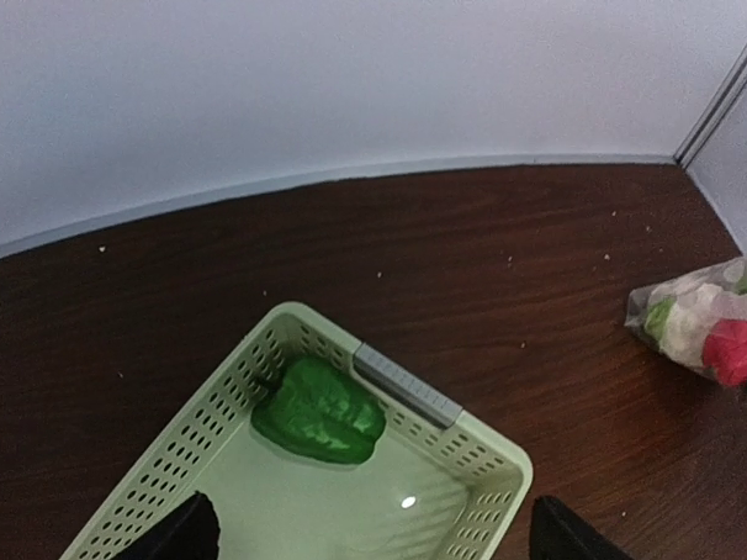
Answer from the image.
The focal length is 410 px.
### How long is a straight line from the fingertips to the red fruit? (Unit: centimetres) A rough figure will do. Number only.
37

